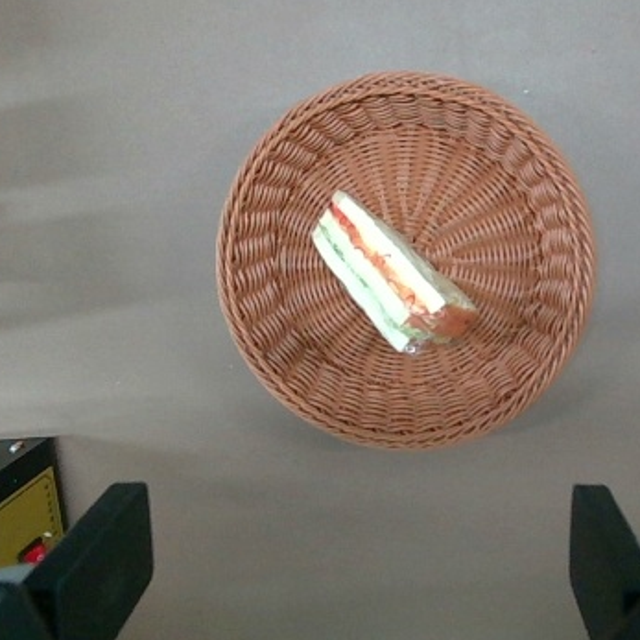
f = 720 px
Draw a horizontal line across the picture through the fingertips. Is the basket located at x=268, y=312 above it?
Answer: yes
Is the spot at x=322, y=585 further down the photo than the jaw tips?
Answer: yes
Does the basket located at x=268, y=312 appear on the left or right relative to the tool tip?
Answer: left
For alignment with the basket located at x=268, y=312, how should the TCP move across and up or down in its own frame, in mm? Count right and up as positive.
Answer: (-111, -57)
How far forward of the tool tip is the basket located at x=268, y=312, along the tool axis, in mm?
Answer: 425
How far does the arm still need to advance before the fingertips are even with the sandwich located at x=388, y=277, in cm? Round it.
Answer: 35
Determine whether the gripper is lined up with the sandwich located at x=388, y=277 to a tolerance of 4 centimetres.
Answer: yes
